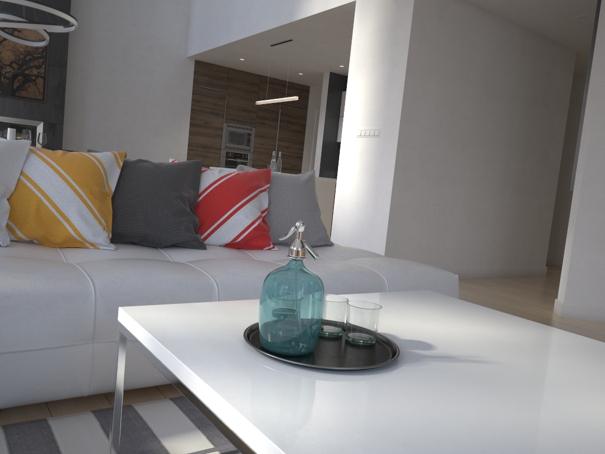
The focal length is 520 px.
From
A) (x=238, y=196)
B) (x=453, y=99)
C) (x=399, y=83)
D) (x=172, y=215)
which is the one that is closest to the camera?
(x=172, y=215)

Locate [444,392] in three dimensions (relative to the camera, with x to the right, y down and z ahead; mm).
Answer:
(249, 290, 918)

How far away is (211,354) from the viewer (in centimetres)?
99

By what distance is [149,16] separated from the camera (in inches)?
305

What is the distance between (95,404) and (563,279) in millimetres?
3393

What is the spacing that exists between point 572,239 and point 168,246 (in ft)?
9.57

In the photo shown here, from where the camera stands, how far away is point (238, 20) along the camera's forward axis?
6.75m

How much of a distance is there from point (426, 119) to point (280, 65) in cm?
409

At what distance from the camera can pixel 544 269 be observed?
5.92 meters

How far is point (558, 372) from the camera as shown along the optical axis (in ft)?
3.59

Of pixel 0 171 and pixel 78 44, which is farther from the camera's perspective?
pixel 78 44

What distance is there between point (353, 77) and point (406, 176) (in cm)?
110

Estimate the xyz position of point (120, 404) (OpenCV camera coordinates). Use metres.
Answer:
(-0.44, 0.43, 1.26)

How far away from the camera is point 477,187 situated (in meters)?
5.06

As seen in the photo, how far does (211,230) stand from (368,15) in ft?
10.3

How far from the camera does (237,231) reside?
98.7 inches

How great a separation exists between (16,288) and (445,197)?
398 cm

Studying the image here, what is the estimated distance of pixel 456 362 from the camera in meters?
1.09

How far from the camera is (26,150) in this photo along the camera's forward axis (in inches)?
84.0

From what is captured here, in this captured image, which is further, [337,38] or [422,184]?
[337,38]

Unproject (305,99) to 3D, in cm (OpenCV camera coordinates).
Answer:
(6, -232, 953)

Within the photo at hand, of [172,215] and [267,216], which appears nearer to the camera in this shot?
[172,215]

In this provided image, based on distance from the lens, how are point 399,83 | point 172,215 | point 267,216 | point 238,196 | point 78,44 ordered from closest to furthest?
point 172,215
point 238,196
point 267,216
point 399,83
point 78,44
